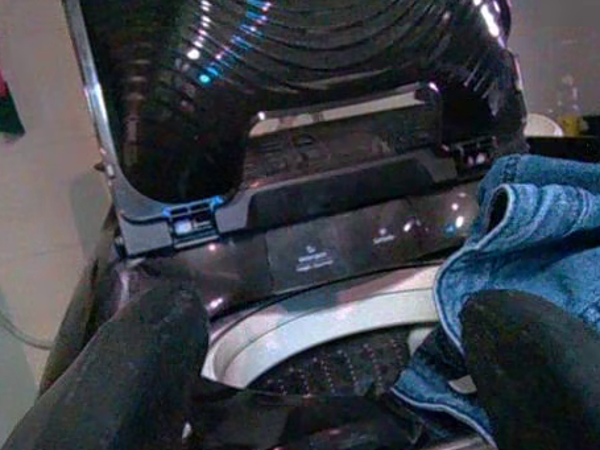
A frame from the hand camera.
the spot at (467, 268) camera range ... 0.217 m
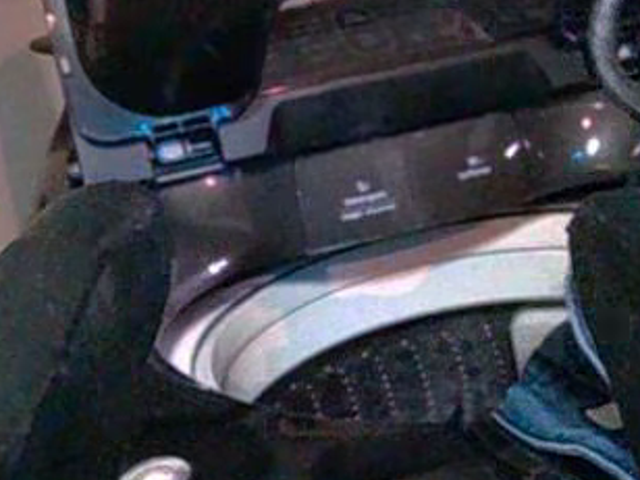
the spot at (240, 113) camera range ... 0.584 m
